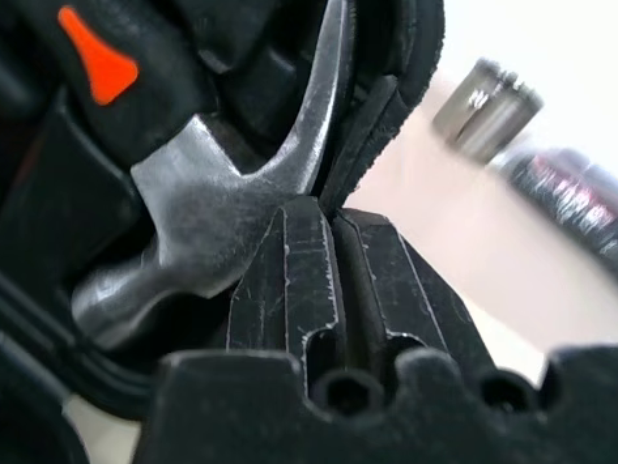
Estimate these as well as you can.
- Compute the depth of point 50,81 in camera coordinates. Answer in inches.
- Around 5.0 inches.
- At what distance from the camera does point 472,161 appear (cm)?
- Around 51.7 centimeters.
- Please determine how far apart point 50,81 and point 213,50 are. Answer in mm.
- Around 46 millimeters.
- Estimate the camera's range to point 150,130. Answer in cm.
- Around 11.9 centimeters.
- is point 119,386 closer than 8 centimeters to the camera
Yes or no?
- No.
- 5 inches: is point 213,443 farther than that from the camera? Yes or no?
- No.
